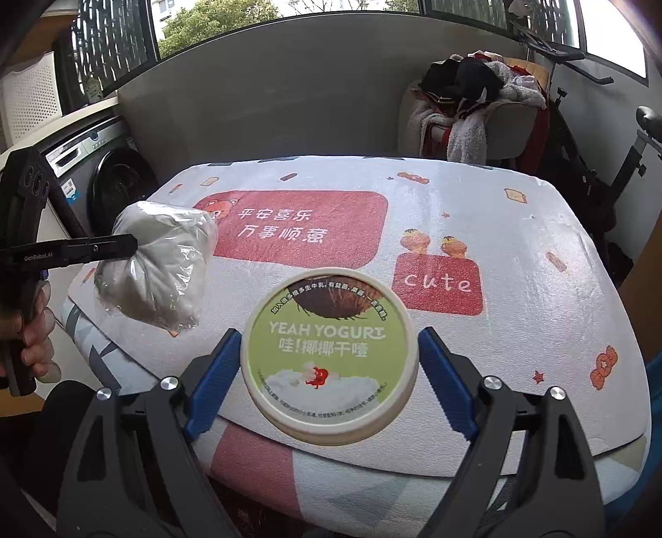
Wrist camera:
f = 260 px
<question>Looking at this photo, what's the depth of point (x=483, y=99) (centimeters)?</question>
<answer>About 59.8 cm.</answer>
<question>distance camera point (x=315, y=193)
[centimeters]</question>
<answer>About 40.9 cm.</answer>
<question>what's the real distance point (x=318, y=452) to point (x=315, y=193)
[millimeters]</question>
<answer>About 364 mm.</answer>
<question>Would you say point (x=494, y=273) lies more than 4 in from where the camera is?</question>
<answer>Yes.</answer>
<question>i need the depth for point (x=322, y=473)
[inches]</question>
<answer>About 5.3 in.</answer>
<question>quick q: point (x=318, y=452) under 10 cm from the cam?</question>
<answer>No.</answer>
